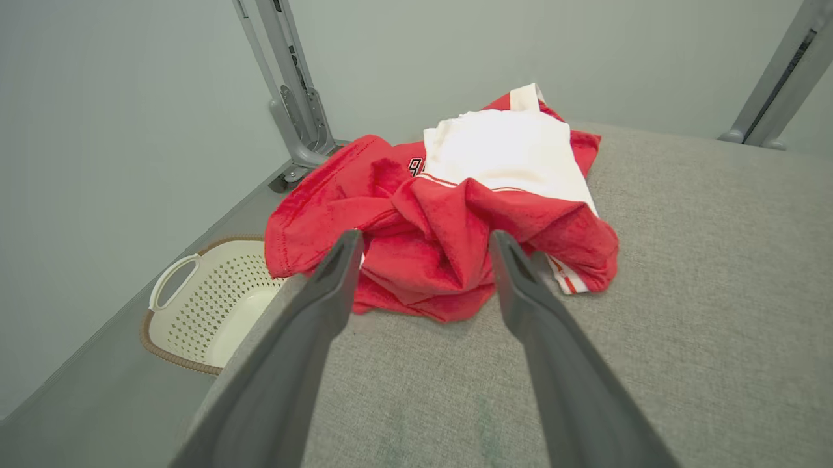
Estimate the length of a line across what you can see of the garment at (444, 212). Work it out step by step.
Actual size ≈ 26.5 cm
Endpoints: (265, 251), (585, 183)
Size in the image = √((585 − 265)² + (251 − 183)²) = 327 px
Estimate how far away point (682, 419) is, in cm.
16.7
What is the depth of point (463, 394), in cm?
19.2
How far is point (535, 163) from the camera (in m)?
0.257
